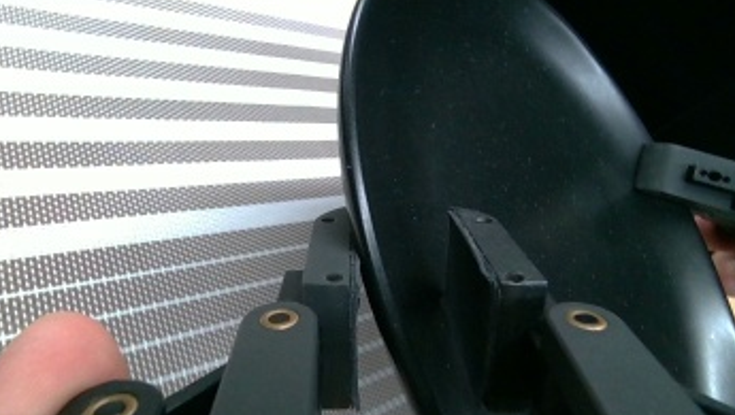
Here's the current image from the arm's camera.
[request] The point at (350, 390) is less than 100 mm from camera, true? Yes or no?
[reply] Yes
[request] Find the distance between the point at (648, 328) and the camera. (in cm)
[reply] 18.1 cm
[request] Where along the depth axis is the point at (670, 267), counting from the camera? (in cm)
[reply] 20.1 cm
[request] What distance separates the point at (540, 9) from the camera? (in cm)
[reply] 21.8 cm
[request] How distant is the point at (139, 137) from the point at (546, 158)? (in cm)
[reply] 16.7 cm
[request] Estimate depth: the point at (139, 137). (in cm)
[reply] 18.8 cm
